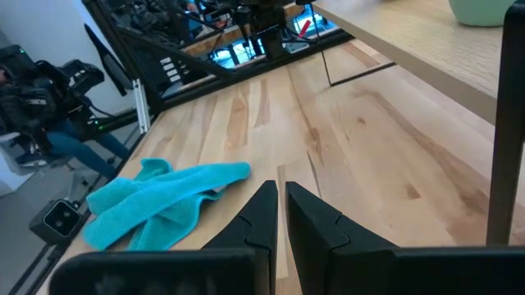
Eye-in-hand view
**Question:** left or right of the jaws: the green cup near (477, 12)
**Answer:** right

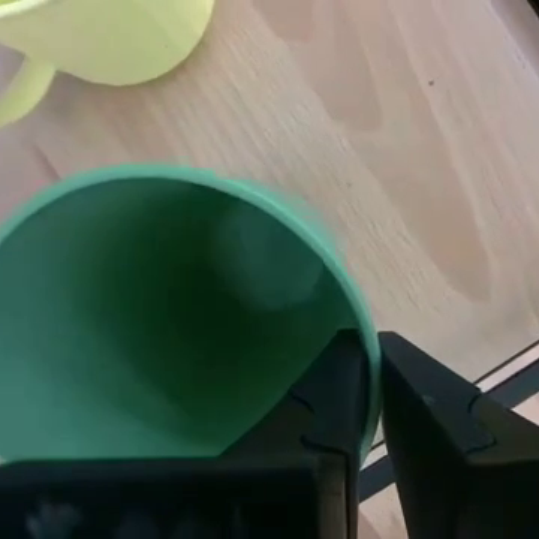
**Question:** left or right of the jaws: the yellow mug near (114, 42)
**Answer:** left

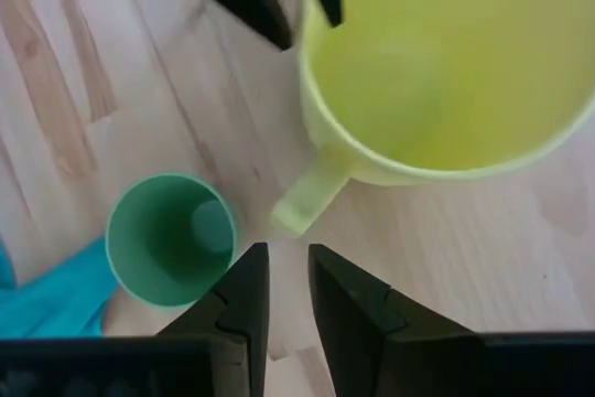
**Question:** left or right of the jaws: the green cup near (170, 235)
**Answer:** left

